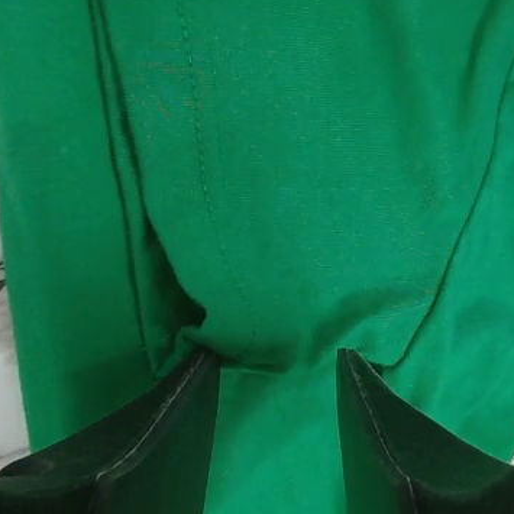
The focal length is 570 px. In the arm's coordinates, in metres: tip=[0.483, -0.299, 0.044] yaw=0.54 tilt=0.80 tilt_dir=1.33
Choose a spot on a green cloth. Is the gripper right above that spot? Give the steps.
Green cloth: at (283, 151)
Spot straight below the gripper: (260, 350)
Gap right in the picture ≈ 0.008 m
Gap up in the picture ≈ 0.052 m
Picture right, in the arm's axes = (cos(yaw), sin(yaw)) = (cos(0.54), sin(0.54)) = (0.858, 0.514)
Picture up, in the arm's axes = (-sin(yaw), cos(yaw)) = (-0.514, 0.858)
Move = gap right × picture right + gap up × picture up = 0.008 × (0.858, 0.514) + 0.052 × (-0.514, 0.858) = (-0.020, 0.049) m
New position = tip + move = (0.483, -0.299) + (-0.020, 0.049) = (0.463, -0.250) m
Distance to move = √((-0.020)² + 0.049²) = 0.053 m
Lined up (within 0.02 m)? 0.053 ≥ 0.02, so no
